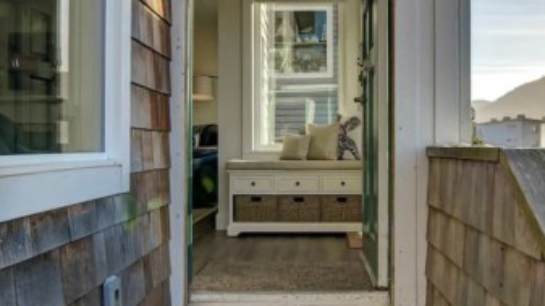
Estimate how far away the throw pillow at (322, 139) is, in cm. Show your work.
Opposite edges: (321, 124), (321, 160)
True size ≈ 29.1 cm
Size in the image = 160 - 124 = 36 px
Focal length ≈ 610 px
Depth = focal length · true size / size in the image = 610 · 29.1 / 36 = 493.1 cm
